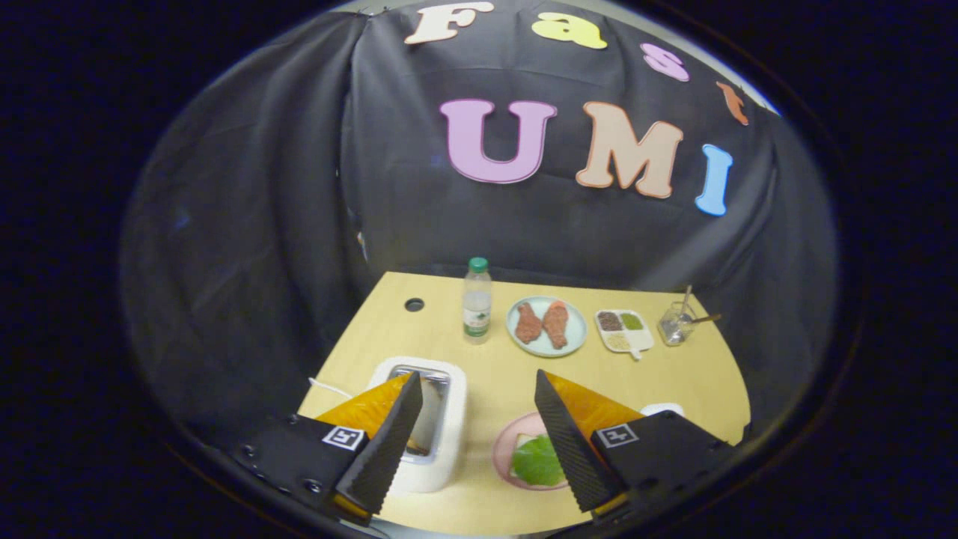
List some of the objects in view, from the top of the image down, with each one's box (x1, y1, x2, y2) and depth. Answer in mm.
- colored letter: [440, 100, 558, 183]; 566 mm
- colored letter: [576, 102, 683, 198]; 532 mm
- plastic bottle: [463, 258, 492, 344]; 462 mm
- light blue plate: [506, 296, 588, 357]; 567 mm
- brown meat piece: [543, 301, 569, 350]; 589 mm
- brown meat piece: [515, 302, 543, 344]; 571 mm
- white divided dish: [594, 309, 654, 360]; 530 mm
- white divided dish: [367, 356, 466, 493]; 221 mm
- pink plate: [492, 412, 568, 490]; 347 mm

